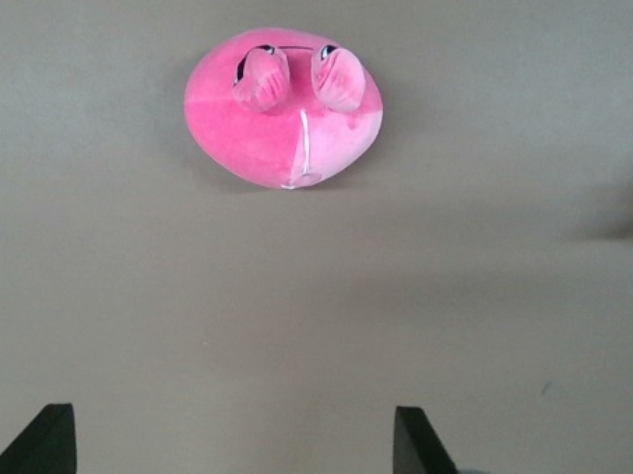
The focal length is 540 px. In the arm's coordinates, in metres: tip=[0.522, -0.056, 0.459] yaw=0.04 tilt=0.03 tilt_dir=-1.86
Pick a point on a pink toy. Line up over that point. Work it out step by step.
Pink toy: at (281, 102)
Going straight down, the gripper lands at: (264, 239)
Error right in the image ~ 0.019 m
Error up in the image ~ 0.135 m
Image right, in the arm's axes = (cos(yaw), sin(yaw)) = (cos(0.04), sin(0.04)) = (0.999, 0.040)
Image up, in the arm's axes = (-sin(yaw), cos(yaw)) = (-0.040, 0.999)
Move = error right * image right + error up * image up = 0.019 * (0.999, 0.040) + 0.135 * (-0.040, 0.999) = (0.014, 0.136) m
New position = tip + move = (0.522, -0.056) + (0.014, 0.136) = (0.536, 0.080) m
Length of the move = sqrt(0.014**2 + 0.136**2) = 0.137 m
Lined up to begin with (within 0.02 m)? 0.137 >= 0.02, so no
